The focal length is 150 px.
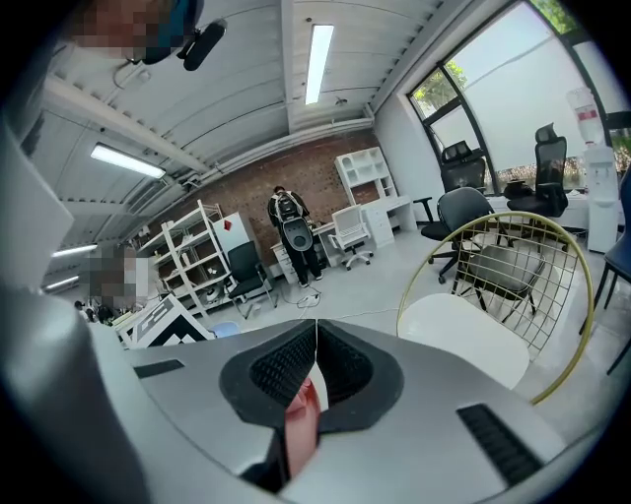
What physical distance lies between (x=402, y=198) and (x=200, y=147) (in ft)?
12.08

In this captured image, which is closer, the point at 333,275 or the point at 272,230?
the point at 333,275

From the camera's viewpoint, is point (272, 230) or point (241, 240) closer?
point (241, 240)

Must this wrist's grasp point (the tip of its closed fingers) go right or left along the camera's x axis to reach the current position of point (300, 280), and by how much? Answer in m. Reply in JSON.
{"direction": "left", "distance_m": 0.263}

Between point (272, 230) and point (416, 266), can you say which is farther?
point (272, 230)

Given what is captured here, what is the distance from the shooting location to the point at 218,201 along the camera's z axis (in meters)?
2.65

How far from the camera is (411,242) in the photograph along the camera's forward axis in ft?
7.02

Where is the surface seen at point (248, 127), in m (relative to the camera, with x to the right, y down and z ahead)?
(-1.177, -2.034, 1.996)

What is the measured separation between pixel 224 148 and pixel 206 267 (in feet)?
7.97

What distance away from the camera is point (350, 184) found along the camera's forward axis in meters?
2.65

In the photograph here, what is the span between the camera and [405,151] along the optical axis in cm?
230.2

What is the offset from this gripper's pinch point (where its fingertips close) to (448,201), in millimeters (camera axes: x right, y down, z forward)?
(680, -292, 508)

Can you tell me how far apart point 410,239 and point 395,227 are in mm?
895

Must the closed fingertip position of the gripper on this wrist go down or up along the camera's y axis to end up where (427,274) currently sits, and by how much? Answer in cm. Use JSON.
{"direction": "down", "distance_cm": 21.7}

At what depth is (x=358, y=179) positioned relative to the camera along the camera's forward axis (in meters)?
2.66

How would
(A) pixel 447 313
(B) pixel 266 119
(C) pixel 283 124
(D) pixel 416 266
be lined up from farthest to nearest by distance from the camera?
(C) pixel 283 124
(B) pixel 266 119
(D) pixel 416 266
(A) pixel 447 313

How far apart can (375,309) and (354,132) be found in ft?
11.45

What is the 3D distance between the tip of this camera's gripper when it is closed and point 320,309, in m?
1.50

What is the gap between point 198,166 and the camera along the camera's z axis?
2145mm

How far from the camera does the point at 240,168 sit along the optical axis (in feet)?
8.60

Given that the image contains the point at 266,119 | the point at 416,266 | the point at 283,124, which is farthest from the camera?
the point at 283,124

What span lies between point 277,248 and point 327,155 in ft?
7.07

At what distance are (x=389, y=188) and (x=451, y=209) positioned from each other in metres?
2.53

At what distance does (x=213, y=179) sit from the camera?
2.42 metres

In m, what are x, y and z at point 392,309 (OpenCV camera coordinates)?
(0.607, 0.510, 1.093)

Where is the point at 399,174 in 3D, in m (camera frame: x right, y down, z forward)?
(1.709, -1.527, 2.738)

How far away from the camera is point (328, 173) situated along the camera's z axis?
2864 mm
